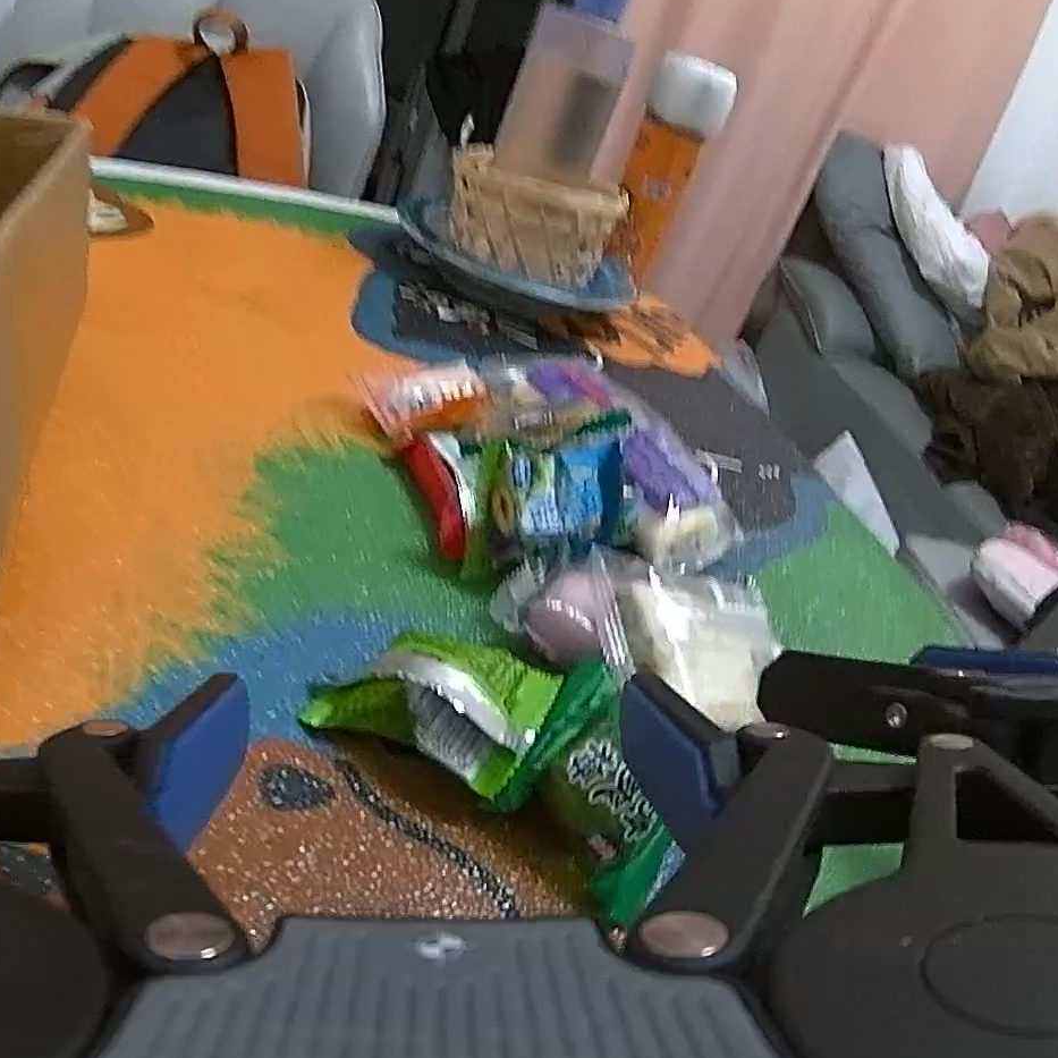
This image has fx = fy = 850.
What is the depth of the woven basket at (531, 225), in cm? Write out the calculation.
Physical size ≈ 9.9 cm
Edge pixels: (454, 194), (606, 243)
Apparent size = √((606 - 454)² + (243 - 194)²) = 160 px
Depth = focal length × physical size / apparent size = 850 × 9.9 / 160 = 52.6 cm
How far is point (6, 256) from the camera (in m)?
0.180
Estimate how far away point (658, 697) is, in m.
0.127
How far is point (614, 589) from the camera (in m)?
0.263
